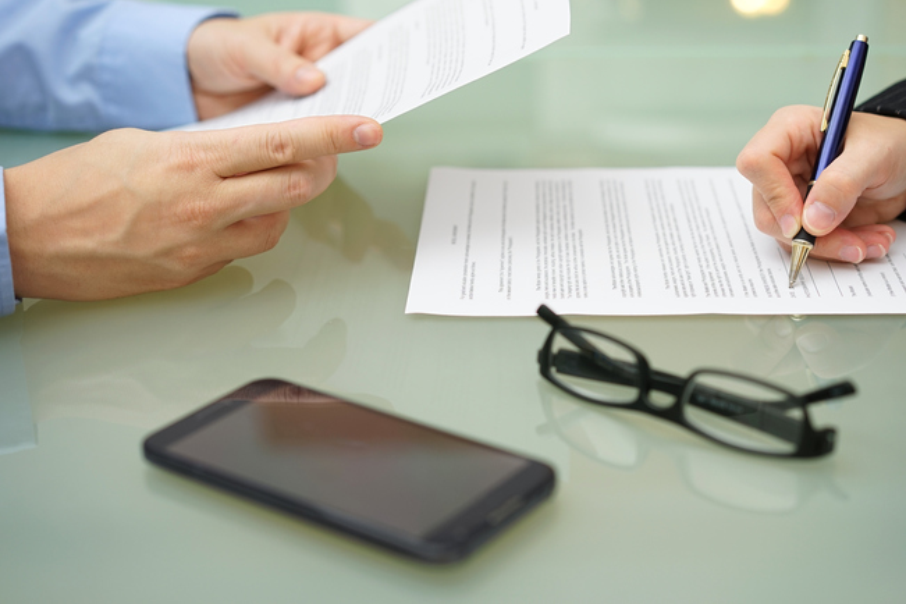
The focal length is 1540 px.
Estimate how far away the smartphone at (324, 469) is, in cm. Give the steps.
Opposite edges: (186, 417), (516, 521)
Physical size parallel to the image plane ≈ 12.6 cm
Size in the image = √((516 − 186)² + (521 − 417)²) = 346 px
Depth = focal length × physical size / size in the image = 1540 × 12.6 / 346 = 56.1 cm
